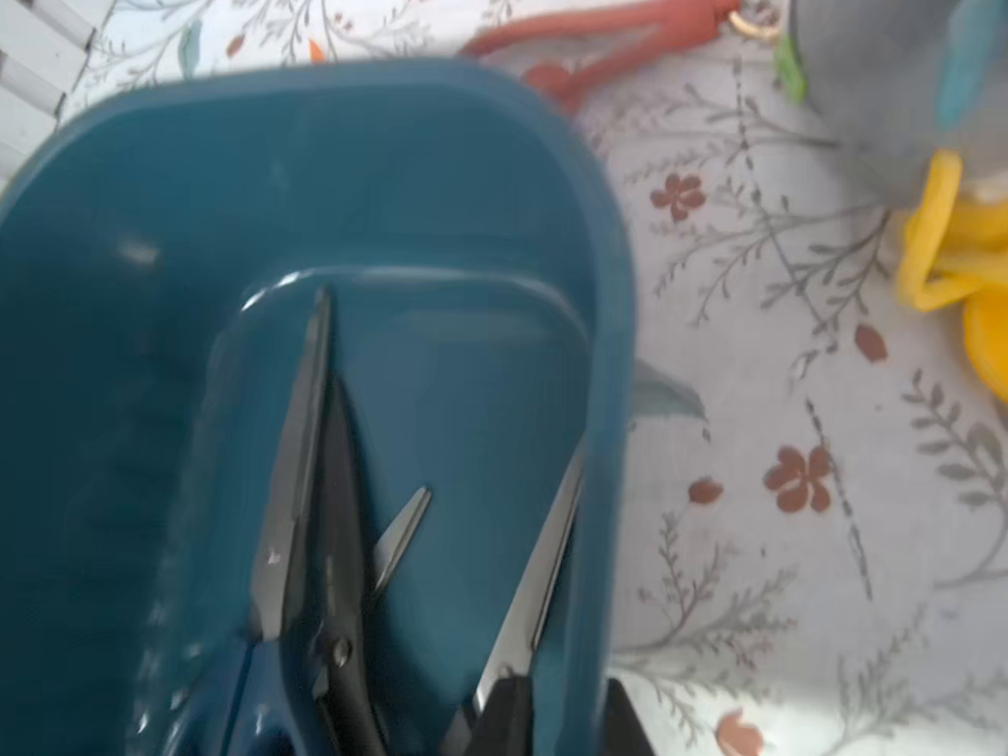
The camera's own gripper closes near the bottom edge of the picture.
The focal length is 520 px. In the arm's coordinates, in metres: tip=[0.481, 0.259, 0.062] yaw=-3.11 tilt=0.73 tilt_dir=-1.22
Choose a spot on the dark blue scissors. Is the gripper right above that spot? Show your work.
Dark blue scissors: pixel (249, 712)
Where the gripper would land: (559, 710)
Error right in the picture ≈ -0.091 m
Error up in the picture ≈ -0.013 m
Picture right, in the arm's axes = (cos(yaw), sin(yaw)) = (cos(-3.11), sin(-3.11)) = (-1.000, -0.032)
Picture up, in the arm's axes = (-sin(yaw), cos(yaw)) = (0.032, -1.000)
Move = error right * picture right + error up * picture up = -0.091 * (-1.000, -0.032) + (-0.013) * (0.032, -1.000) = (0.091, 0.016) m
Goal = tip + move = (0.481, 0.259) + (0.091, 0.016) = (0.572, 0.275) m
Distance to move = sqrt(0.091^2 + 0.016^2) = 0.092 m
Lined up (within 0.02 m)? 0.092 >= 0.02, so no
